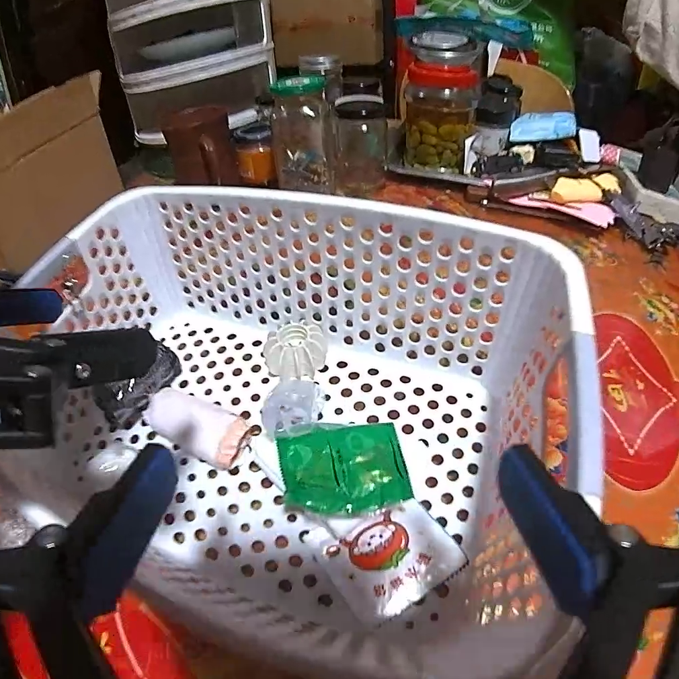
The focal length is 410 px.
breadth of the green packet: 0.066 m
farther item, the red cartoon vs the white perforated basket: the white perforated basket
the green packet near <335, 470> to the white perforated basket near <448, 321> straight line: 0.117 m
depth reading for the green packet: 0.209 m
